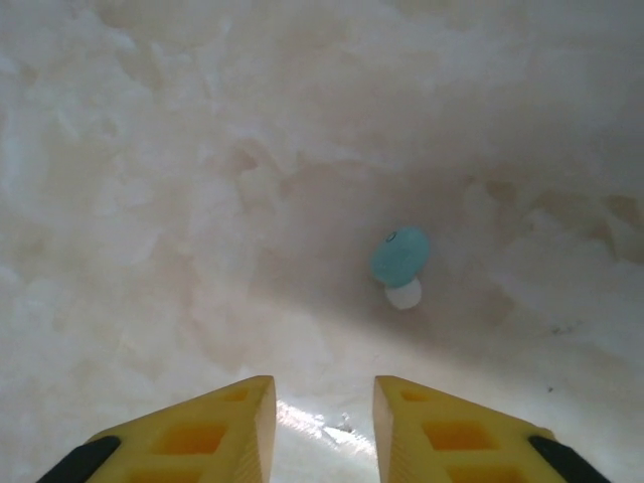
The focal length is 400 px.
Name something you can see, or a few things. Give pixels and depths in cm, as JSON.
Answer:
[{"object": "table", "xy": [152, 201], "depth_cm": 16.9}, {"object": "loose earbud", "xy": [399, 262], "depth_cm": 13.0}]

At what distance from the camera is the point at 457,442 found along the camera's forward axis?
2.83 inches

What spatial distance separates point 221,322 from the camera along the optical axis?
0.16 meters

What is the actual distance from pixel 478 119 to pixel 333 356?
3.92 inches

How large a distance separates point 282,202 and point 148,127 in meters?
0.07

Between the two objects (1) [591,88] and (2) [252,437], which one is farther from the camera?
(1) [591,88]

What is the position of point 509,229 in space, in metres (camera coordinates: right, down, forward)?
(0.063, -0.005, 0.133)

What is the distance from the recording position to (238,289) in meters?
0.16

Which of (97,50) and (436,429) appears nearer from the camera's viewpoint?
(436,429)

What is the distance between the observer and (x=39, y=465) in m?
0.18

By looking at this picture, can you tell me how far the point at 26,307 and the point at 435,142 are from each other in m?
0.20

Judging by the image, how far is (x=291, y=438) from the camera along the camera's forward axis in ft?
0.50

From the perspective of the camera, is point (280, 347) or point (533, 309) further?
point (280, 347)

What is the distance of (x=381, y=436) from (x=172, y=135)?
14.2 cm

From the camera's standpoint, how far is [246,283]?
15.8 cm

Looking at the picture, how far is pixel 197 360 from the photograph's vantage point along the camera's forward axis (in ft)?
0.54

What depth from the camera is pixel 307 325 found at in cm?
15.1

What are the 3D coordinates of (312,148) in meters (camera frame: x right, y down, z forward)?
(-0.004, -0.037, 0.151)
